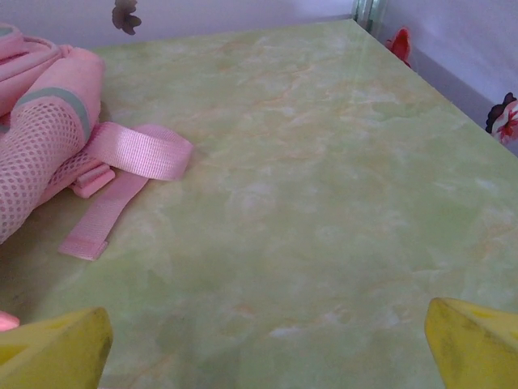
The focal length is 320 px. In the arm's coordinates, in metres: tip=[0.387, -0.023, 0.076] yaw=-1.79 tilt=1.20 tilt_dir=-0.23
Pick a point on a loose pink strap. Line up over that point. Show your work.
Loose pink strap: pixel (133, 152)
Going straight down, the gripper lands at: (267, 377)
Offset right in the image ≈ -0.077 m
Offset up in the image ≈ 0.113 m
Image right, in the arm's axes = (cos(yaw), sin(yaw)) = (cos(-1.79), sin(-1.79)) = (-0.217, -0.976)
Image up, in the arm's axes = (-sin(yaw), cos(yaw)) = (0.976, -0.217)
Move = offset right × image right + offset up × image up = -0.077 × (-0.217, -0.976) + 0.113 × (0.976, -0.217) = (0.127, 0.051) m
Goal = tip + move = (0.387, -0.023) + (0.127, 0.051) = (0.514, 0.028) m
Distance to move = √(0.127² + 0.051²) = 0.137 m
Lined up to begin with (within 0.02 m)? 0.137 ≥ 0.02, so no
